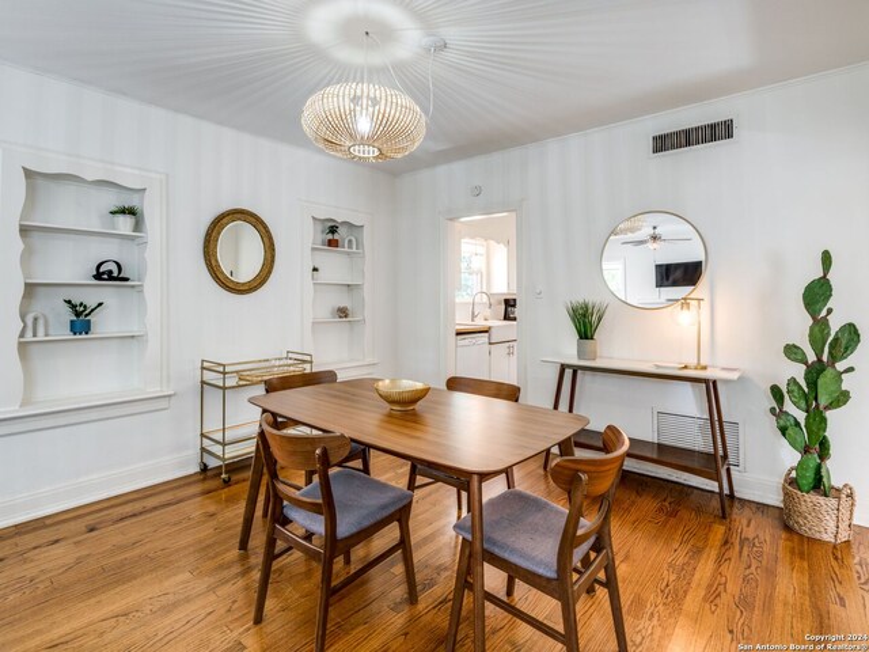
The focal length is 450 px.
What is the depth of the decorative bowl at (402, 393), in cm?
199.3
